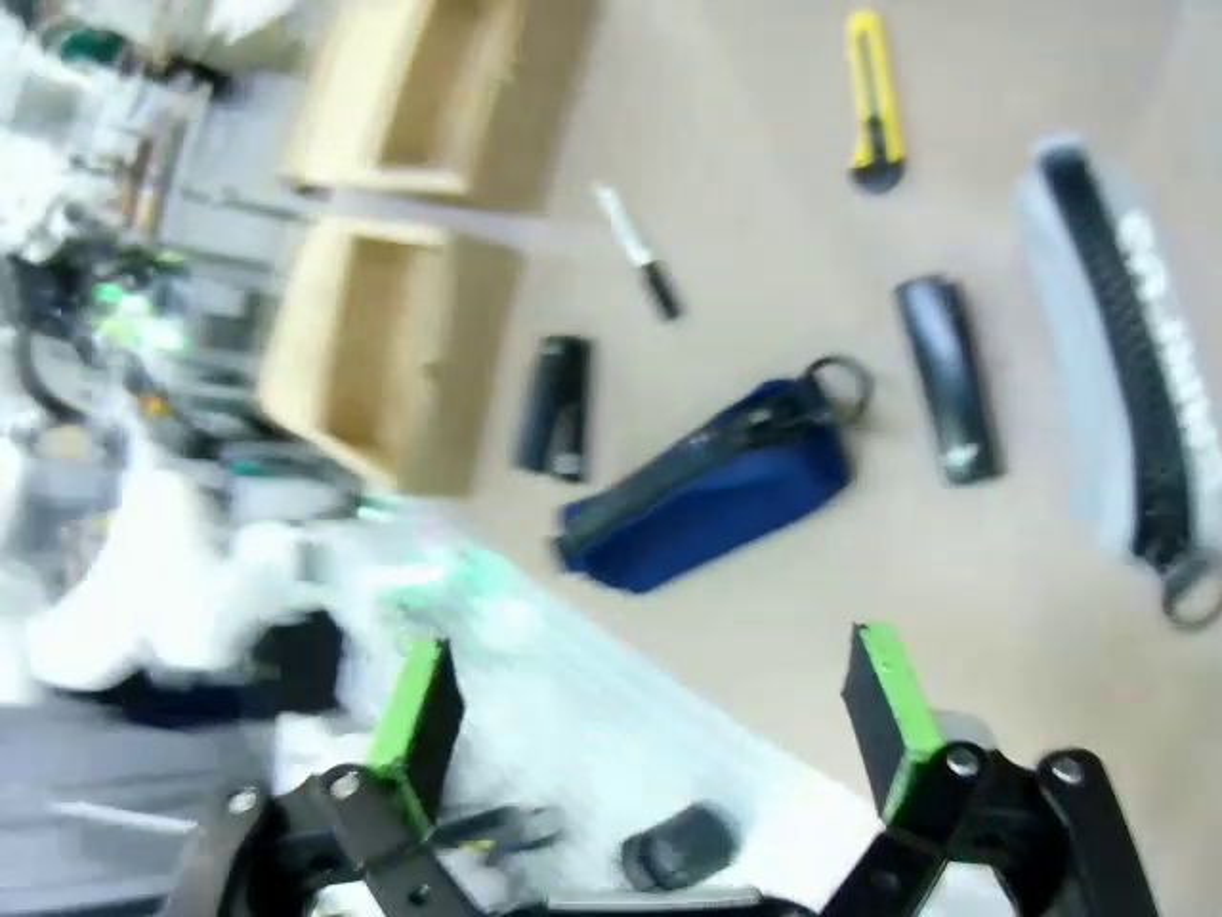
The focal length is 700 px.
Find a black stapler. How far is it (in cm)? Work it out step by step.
Location: (560, 407)
Edge pixels: (526, 406), (589, 409)
Span in pixels = √((589 − 526)² + (409 − 406)²) = 63 px
Physical span ≈ 5.3 cm
Distance from the camera = focal length × physical span / span in pixels = 700 × 5.3 / 63 = 58.9 cm
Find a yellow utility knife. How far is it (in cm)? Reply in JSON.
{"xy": [871, 96], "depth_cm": 40.3}
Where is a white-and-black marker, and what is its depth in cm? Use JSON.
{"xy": [636, 255], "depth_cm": 53.5}
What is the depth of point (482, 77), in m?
0.684
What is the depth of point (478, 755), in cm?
87.9
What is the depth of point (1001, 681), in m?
0.351
